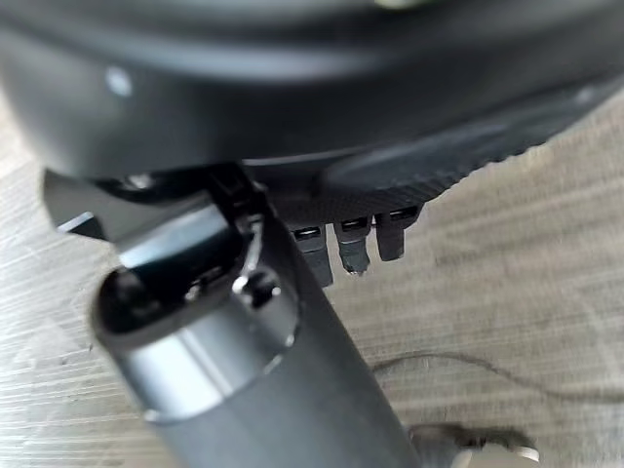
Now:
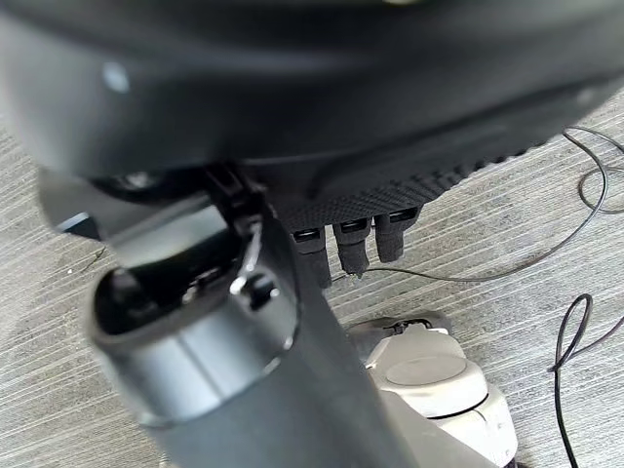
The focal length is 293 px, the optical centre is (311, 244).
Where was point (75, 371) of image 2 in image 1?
hidden
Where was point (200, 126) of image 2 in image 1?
on the gripper
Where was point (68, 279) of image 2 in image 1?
hidden
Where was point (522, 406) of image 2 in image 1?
out of view
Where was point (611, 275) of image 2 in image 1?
out of view
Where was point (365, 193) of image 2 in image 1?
on the gripper
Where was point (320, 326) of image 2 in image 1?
on the gripper
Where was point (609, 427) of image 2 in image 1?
out of view
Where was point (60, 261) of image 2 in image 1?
hidden
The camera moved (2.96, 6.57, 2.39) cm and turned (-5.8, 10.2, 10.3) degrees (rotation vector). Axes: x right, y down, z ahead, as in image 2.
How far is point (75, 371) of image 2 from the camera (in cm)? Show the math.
Same point in image 1: hidden, so can't triangulate
Depth by eye ~ 71.3 cm
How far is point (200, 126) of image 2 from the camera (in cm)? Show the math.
Same point in image 1: it moves with the camera, so can't triangulate
Depth by eye ~ 4.8 cm
